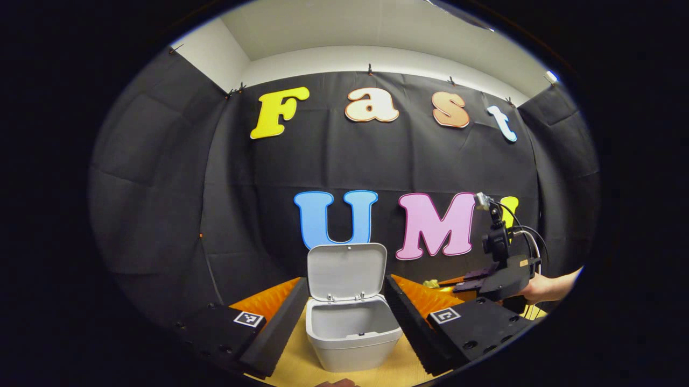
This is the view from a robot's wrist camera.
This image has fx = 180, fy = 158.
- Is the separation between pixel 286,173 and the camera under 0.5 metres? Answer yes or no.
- no
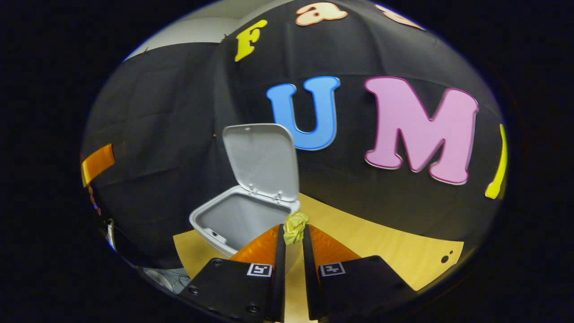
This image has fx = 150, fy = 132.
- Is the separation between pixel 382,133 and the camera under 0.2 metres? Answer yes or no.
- no
